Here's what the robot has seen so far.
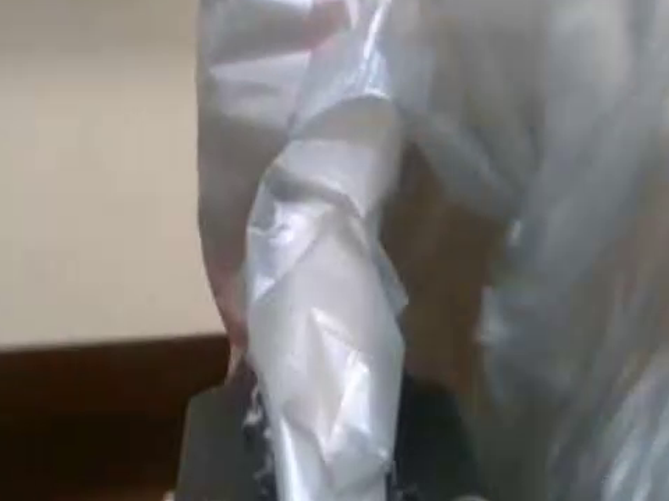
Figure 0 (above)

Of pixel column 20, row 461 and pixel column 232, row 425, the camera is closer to pixel column 232, row 425.
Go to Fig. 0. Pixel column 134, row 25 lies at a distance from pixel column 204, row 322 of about 0.11 m.
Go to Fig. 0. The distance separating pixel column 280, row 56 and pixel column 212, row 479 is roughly 0.06 m.
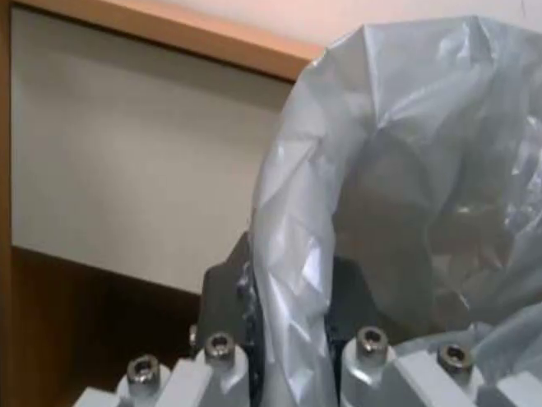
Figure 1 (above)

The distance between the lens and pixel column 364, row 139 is 0.13 m.
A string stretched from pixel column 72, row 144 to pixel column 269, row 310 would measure 0.27 m.
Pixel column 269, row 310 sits 0.11 m from the camera.
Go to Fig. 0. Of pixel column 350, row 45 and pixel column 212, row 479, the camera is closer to pixel column 212, row 479.
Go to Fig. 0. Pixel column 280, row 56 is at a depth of 0.13 m.
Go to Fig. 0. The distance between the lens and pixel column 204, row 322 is 0.34 m.
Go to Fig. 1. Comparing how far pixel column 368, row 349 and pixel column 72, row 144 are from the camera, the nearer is pixel column 368, row 349.
